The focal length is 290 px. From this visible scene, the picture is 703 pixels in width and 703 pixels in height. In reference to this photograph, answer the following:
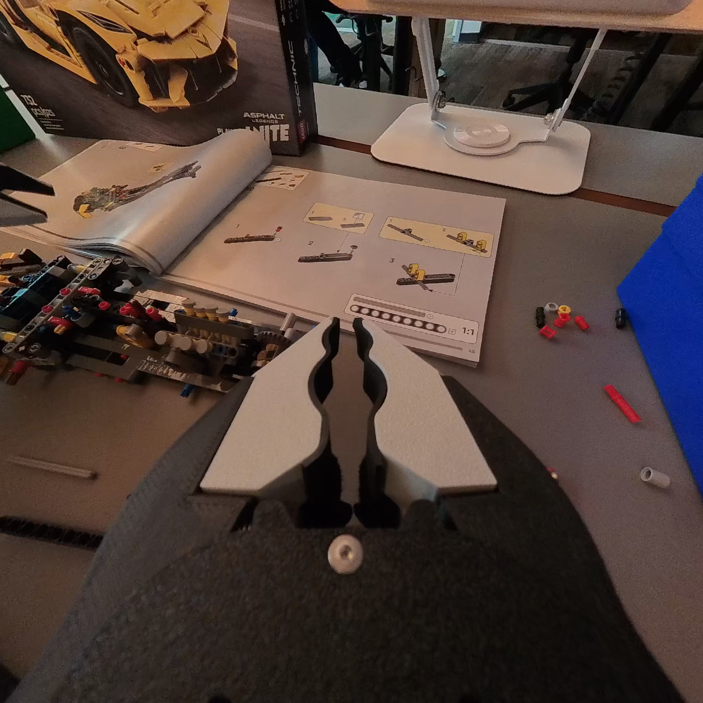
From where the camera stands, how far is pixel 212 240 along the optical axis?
27.0cm

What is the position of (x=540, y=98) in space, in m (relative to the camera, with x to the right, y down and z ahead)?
(1.062, -1.422, 1.659)

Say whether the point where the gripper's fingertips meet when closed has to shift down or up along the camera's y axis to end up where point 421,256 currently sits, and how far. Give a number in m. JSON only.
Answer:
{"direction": "up", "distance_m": 0.066}

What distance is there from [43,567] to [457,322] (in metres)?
0.27

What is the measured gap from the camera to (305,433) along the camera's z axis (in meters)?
0.08

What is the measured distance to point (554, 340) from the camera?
20.3 cm

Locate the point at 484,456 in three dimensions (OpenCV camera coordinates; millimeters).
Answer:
(32, 25, 70)

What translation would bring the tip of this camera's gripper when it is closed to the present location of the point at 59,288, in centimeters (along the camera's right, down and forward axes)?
(-22.3, -3.3, 7.4)

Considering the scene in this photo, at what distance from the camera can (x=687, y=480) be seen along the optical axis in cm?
15.4

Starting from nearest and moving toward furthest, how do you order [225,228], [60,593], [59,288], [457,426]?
[457,426] < [60,593] < [59,288] < [225,228]

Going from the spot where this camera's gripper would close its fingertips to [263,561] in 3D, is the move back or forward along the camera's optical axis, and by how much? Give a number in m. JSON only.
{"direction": "back", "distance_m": 0.104}

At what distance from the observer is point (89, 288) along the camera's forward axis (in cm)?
21.1

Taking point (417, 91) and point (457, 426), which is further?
point (417, 91)

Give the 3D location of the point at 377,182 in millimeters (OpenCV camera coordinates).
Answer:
(28, -179, 312)

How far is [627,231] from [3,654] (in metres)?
0.48

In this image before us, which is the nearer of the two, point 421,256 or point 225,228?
point 421,256

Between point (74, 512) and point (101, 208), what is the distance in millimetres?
301

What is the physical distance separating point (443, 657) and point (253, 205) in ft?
1.11

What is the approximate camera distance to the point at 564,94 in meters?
1.61

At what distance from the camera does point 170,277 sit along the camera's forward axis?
247mm

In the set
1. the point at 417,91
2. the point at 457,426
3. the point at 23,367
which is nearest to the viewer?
the point at 457,426

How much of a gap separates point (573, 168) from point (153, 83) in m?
0.46

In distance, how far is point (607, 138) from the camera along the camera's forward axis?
1.127ft

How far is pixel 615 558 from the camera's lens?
0.14m

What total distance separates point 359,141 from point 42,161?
406 millimetres

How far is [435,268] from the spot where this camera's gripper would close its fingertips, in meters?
0.13
